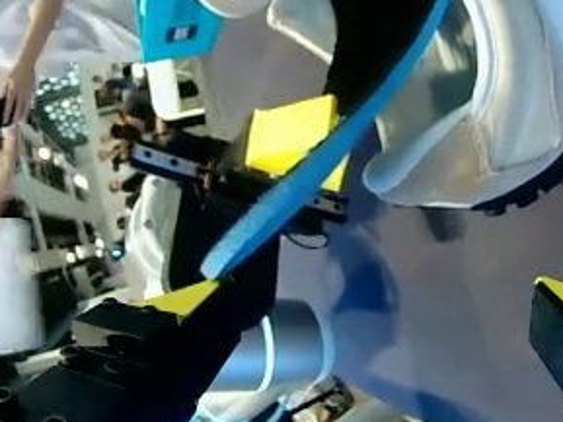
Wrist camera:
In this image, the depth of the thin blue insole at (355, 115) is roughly 0.130 meters.
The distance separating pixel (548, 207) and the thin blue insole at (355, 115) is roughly 0.146 meters.
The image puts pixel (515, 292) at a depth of 0.243 meters.
